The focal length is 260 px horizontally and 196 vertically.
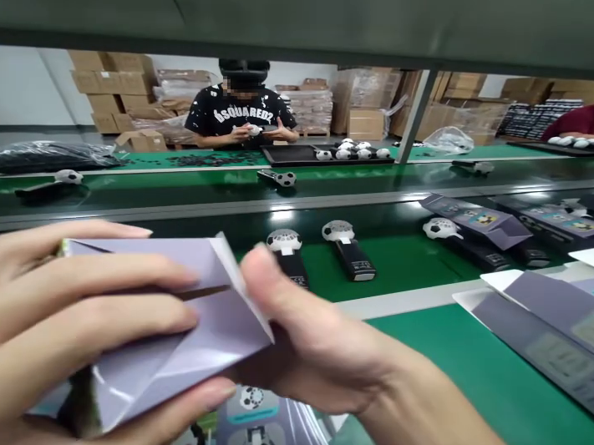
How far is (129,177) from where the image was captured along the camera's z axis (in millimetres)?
1042

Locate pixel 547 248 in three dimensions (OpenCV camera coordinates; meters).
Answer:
(0.540, 0.072, 0.561)

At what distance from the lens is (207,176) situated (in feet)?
4.647

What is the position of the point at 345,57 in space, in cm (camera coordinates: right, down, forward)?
(16.5, -75.1, 85.6)

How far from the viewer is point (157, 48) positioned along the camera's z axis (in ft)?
2.921

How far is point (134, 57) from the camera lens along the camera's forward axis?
4.437 metres

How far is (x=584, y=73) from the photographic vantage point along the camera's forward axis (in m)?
1.739

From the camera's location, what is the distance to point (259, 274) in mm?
95

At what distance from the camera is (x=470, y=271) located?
18.48 inches

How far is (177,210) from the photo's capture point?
4.159ft

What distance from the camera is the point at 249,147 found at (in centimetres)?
139.6
